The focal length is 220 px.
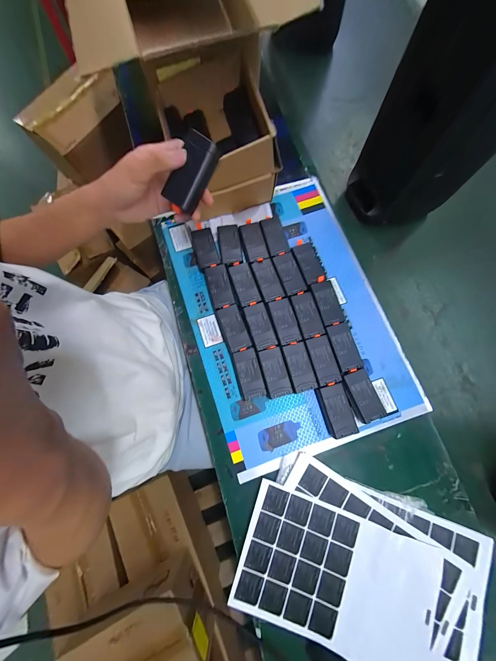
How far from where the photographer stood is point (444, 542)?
348 millimetres

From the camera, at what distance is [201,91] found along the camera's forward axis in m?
0.436

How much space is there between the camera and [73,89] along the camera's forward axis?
0.599 meters

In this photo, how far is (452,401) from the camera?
41.2 centimetres

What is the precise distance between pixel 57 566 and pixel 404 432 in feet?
1.651

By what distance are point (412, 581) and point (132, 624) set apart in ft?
2.441

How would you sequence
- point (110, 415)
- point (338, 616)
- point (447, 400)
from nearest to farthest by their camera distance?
1. point (110, 415)
2. point (338, 616)
3. point (447, 400)

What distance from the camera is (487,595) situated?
0.334 metres

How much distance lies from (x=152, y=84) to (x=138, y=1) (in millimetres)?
177

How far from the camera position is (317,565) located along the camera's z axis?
34.6 centimetres

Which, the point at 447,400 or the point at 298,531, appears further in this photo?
the point at 447,400

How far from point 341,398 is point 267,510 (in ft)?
0.735

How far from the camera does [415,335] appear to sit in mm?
436

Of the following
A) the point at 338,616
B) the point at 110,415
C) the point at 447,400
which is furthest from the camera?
the point at 447,400

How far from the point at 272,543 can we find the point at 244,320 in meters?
0.371

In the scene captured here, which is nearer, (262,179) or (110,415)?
(110,415)

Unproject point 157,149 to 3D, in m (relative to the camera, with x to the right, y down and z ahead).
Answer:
(-0.115, -0.230, 0.276)

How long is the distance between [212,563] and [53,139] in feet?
4.982

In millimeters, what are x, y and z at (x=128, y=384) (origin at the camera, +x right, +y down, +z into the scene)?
(-173, 78, 315)

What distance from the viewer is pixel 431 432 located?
1.281 ft

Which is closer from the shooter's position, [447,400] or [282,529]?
[282,529]

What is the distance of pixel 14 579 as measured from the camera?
0.622 ft

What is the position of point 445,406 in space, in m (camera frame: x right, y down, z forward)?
(0.374, 0.143, 0.411)
